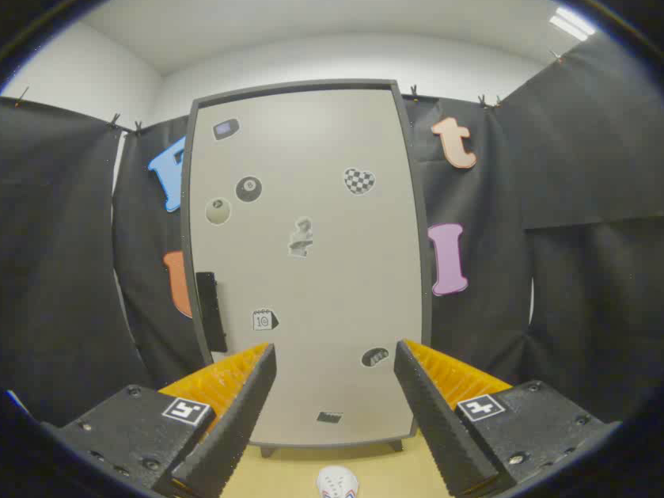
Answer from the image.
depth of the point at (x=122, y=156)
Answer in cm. 93.6
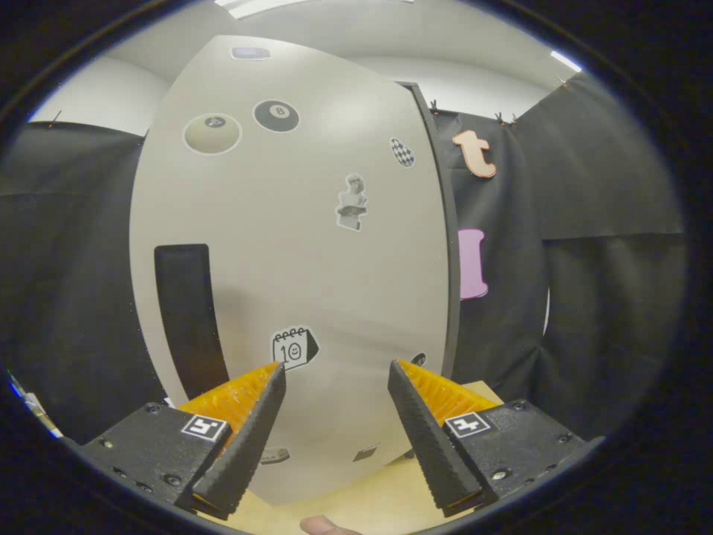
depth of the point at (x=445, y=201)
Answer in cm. 32.7
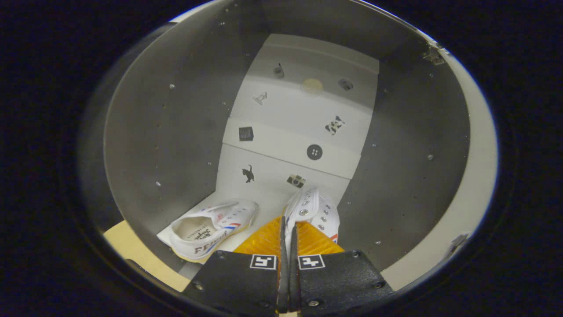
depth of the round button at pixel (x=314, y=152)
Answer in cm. 32.9
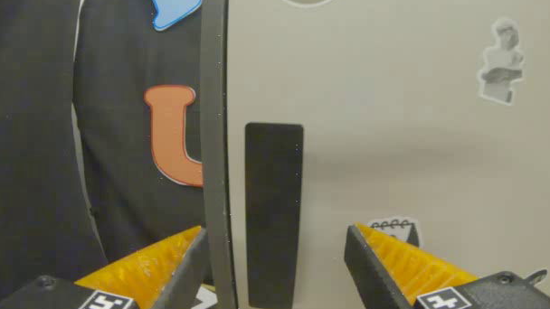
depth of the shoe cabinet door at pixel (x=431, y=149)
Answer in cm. 17.3
